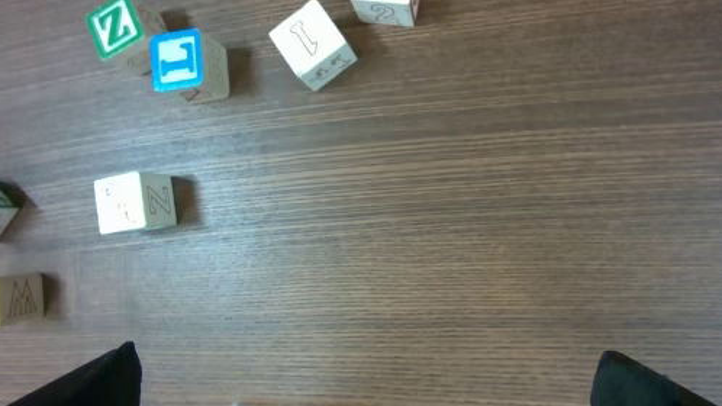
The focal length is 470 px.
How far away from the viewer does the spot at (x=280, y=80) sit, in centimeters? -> 26.9cm
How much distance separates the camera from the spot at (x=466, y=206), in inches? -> 9.7in
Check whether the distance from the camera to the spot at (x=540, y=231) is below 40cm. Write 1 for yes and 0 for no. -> 1
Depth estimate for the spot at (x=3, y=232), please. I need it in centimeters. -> 30.7cm
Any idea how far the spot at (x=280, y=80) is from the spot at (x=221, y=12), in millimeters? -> 57mm
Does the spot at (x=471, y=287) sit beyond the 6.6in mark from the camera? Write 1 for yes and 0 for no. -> 1
